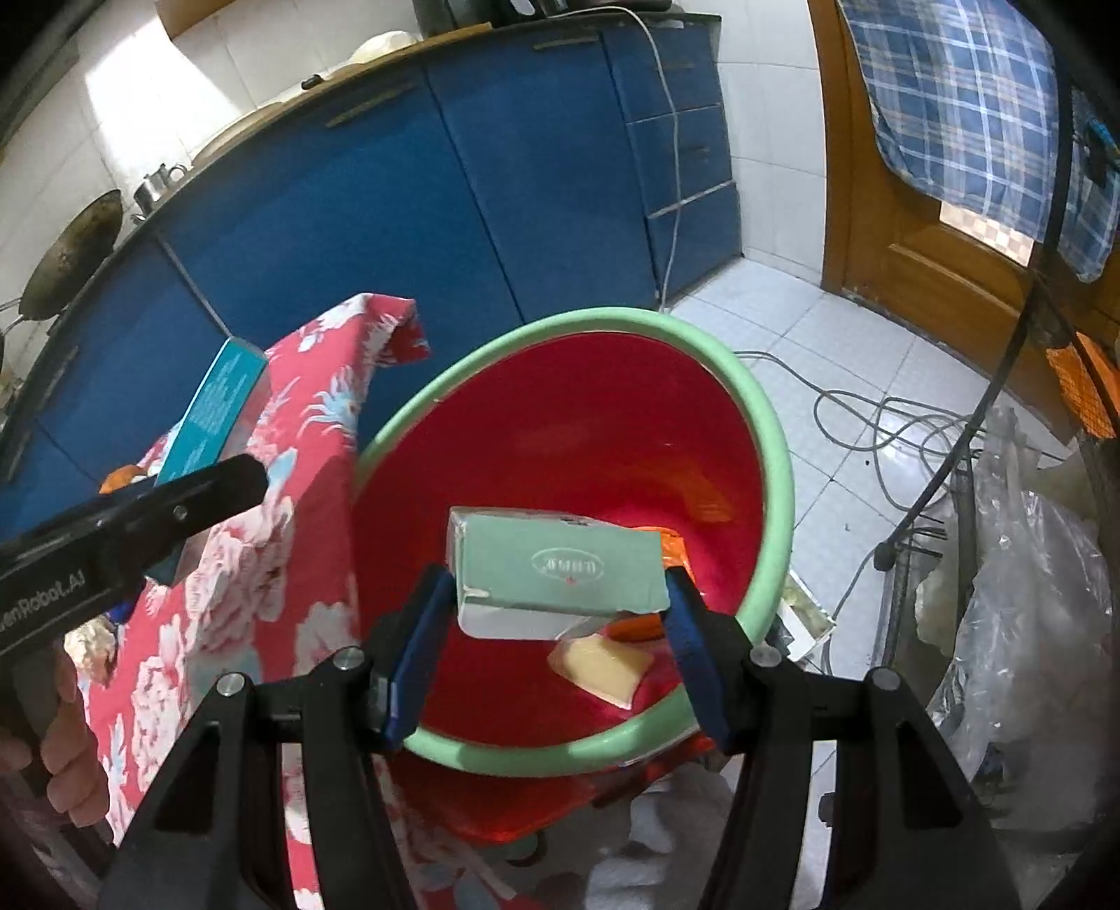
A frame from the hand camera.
Which direction of camera yaw, right or left, would bring the red bin @ x=767, y=449 closer to the middle of the image? right
To keep the part of the red bin @ x=767, y=449 in the shot while discarding one half, right or left, which half goes? left
